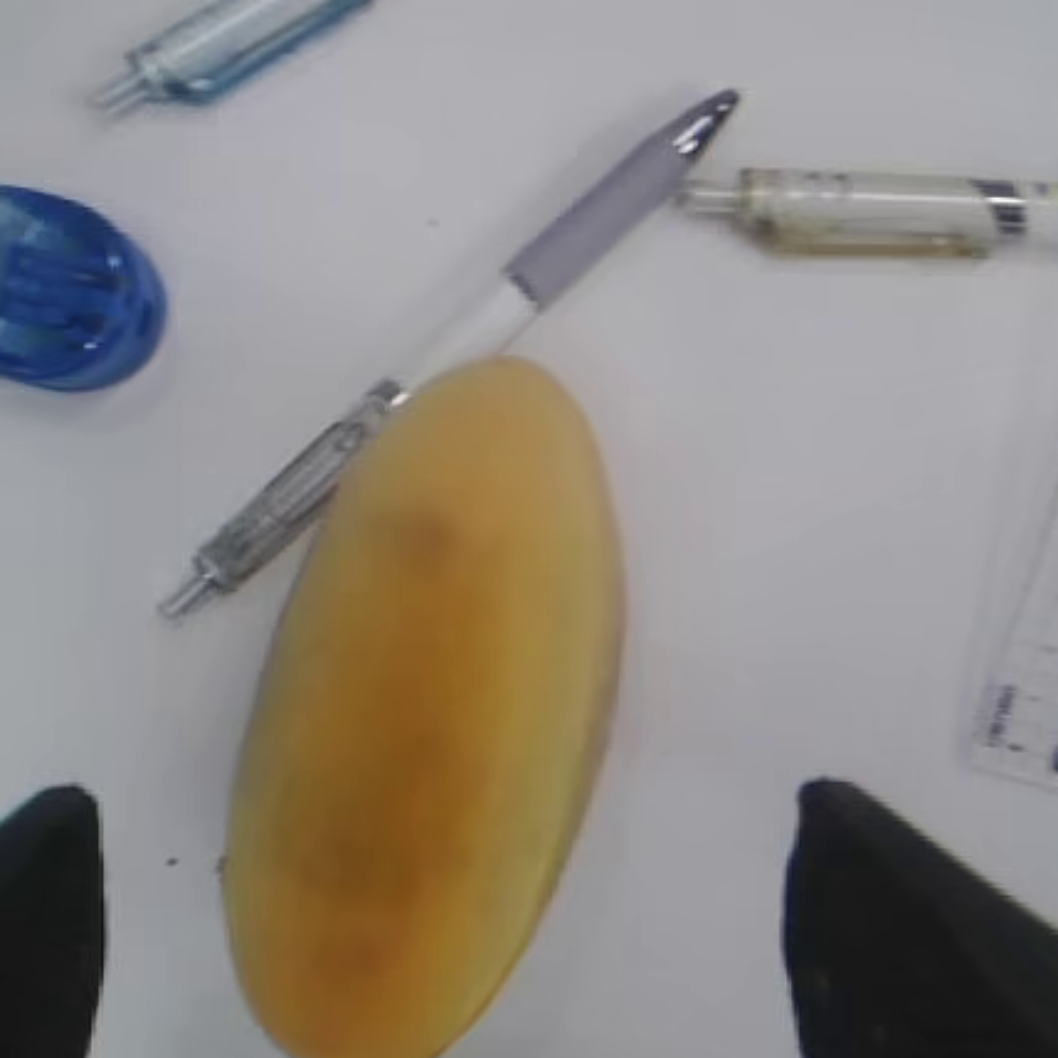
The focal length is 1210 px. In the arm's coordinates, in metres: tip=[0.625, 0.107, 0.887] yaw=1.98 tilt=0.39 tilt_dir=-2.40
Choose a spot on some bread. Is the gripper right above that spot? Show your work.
Bread: pixel (420, 716)
Going straight down, the gripper lands at: (491, 761)
Gap right in the image: about -0.011 m
Gap up in the image: about 0.007 m
Image right, in the arm's axes = (cos(yaw), sin(yaw)) = (cos(1.98), sin(1.98)) = (-0.398, 0.917)
Image up, in the arm's axes = (-sin(yaw), cos(yaw)) = (-0.917, -0.398)
Move = gap right * image right + gap up * image up = -0.011 * (-0.398, 0.917) + 0.007 * (-0.917, -0.398) = (-0.002, -0.013) m
Target = tip + move = (0.625, 0.107) + (-0.002, -0.013) = (0.623, 0.094) m
Length of the move = sqrt((-0.002)^2 + (-0.013)^2) = 0.013 m
Lined up (within 0.02 m)? 0.013 < 0.02, so yes
